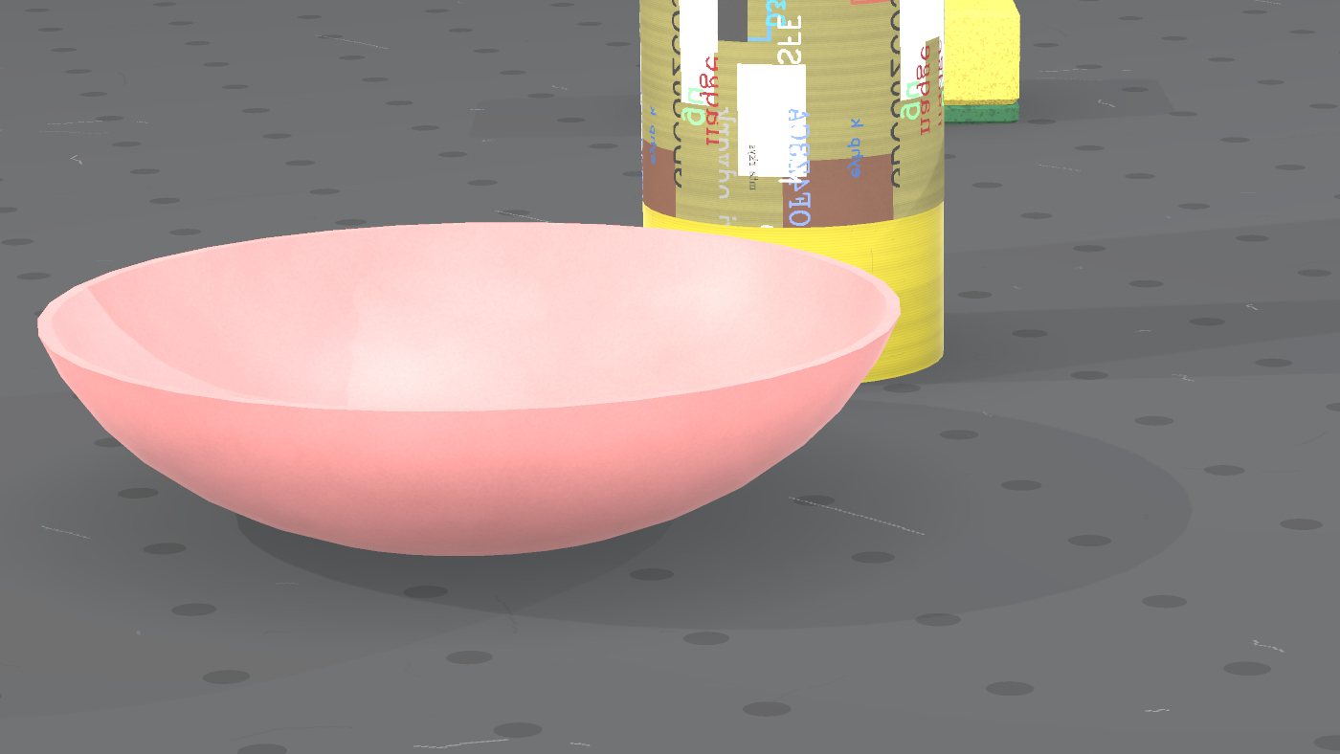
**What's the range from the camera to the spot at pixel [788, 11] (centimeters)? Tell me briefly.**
The camera is 109.6 cm from the spot at pixel [788, 11].

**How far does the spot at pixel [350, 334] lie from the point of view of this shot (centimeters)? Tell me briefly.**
It's about 107.7 cm away.

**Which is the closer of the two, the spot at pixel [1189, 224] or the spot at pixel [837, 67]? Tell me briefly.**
The nearer one is the spot at pixel [837, 67].

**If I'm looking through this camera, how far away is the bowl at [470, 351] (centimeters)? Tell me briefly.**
It's roughly 108.0 cm from the lens.

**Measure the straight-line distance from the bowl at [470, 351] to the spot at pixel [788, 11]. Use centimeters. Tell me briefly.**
They're about 11.3 cm apart.

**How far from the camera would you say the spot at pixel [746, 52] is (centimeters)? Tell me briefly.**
Its depth is about 110.0 cm.

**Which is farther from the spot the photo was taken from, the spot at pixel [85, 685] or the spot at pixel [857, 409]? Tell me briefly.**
The spot at pixel [857, 409] is the more distant one.

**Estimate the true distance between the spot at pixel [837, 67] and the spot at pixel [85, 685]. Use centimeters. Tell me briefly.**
I'd say 29.8 cm.

